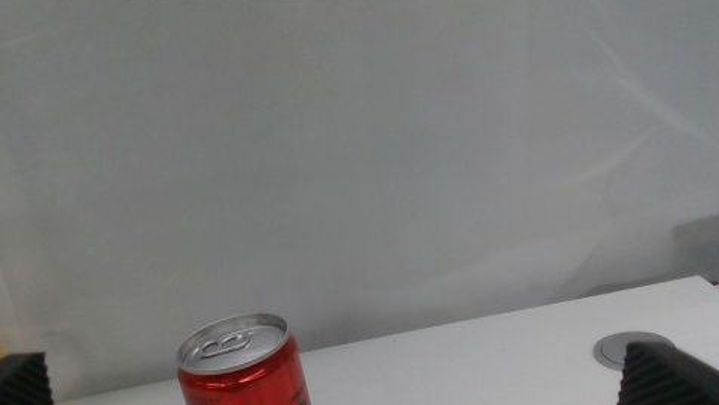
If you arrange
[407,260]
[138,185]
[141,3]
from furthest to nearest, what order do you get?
[407,260] > [138,185] > [141,3]

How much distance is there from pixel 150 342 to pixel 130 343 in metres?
0.018

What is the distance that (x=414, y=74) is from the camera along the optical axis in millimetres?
584

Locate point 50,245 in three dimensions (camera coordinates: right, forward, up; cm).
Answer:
(-27.0, 57.9, -3.8)

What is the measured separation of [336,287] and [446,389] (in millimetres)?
152

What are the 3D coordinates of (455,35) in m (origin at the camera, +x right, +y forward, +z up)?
(0.079, 0.581, 0.139)

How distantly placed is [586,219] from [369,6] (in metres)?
0.278

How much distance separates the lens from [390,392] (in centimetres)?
52.9

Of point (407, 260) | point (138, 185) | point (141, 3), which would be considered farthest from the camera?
point (407, 260)

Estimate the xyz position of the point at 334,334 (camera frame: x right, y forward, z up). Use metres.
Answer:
(-0.023, 0.640, -0.125)

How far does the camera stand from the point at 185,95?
1.845 ft

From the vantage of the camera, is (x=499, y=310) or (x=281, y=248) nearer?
(x=281, y=248)

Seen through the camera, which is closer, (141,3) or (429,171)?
(141,3)

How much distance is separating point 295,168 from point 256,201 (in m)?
0.046

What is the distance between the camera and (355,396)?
0.530 meters

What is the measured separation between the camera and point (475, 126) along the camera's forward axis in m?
0.604

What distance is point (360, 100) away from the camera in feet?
1.911

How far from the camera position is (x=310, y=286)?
623 millimetres

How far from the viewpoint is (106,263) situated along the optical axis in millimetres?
590

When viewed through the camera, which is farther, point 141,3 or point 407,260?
point 407,260

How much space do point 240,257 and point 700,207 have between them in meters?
0.425

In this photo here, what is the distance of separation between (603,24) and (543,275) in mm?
227

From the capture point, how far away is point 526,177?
0.625 meters
